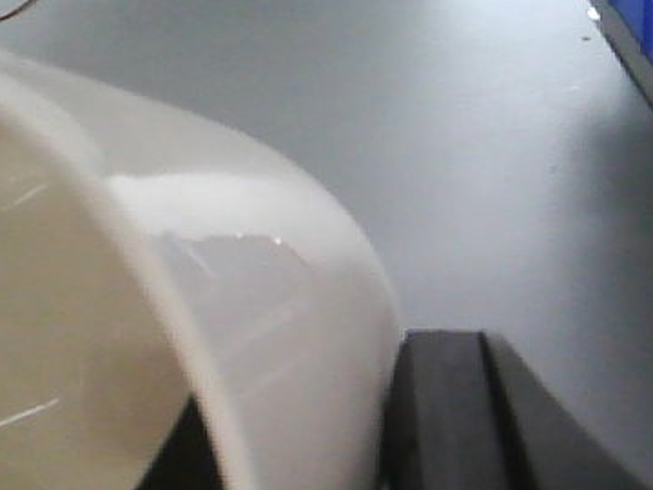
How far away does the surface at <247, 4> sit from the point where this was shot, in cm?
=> 189
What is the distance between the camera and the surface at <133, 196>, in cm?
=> 9
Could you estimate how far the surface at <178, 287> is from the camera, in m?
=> 0.08
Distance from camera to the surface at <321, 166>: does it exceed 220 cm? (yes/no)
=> no
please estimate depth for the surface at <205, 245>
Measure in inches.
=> 4
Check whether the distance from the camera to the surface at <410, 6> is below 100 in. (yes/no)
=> yes
